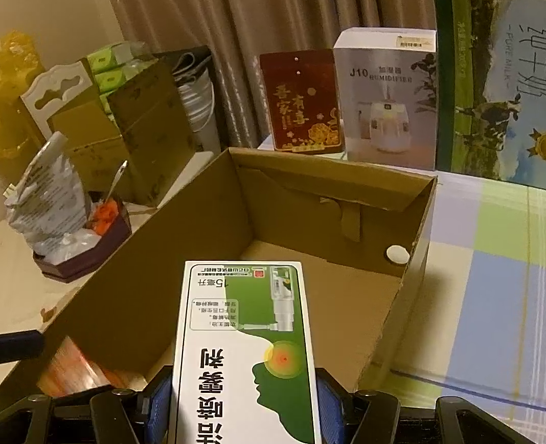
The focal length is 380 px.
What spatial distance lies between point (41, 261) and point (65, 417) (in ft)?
3.471

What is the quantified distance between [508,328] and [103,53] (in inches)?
54.91

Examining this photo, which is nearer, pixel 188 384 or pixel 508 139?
pixel 188 384

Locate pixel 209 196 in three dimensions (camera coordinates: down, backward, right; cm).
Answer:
(-2.6, -38.6, -6.3)

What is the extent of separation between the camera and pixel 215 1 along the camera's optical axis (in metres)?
1.347

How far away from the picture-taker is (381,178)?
0.323 metres

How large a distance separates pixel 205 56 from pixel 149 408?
5.090 feet

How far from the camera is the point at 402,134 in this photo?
0.515m

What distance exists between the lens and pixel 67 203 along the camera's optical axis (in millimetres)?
1006

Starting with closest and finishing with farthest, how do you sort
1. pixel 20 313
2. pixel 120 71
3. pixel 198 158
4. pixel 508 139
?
1. pixel 508 139
2. pixel 20 313
3. pixel 120 71
4. pixel 198 158

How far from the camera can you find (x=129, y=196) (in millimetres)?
1145

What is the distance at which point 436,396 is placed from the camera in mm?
284

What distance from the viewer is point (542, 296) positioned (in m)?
0.334

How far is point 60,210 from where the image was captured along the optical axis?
0.990m

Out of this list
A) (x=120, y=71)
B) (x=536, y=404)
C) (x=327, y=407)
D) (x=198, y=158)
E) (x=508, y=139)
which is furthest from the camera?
(x=198, y=158)

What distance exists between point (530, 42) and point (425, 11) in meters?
0.985

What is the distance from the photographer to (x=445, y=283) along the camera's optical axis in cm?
37.5

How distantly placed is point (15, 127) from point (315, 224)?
4.201ft

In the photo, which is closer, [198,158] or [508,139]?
[508,139]

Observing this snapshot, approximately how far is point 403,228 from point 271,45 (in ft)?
4.418

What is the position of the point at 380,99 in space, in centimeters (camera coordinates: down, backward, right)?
(-17.0, -49.4, 14.7)

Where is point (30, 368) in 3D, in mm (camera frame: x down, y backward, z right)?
(101, -225, -178)

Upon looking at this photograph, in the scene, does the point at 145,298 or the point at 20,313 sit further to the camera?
the point at 20,313
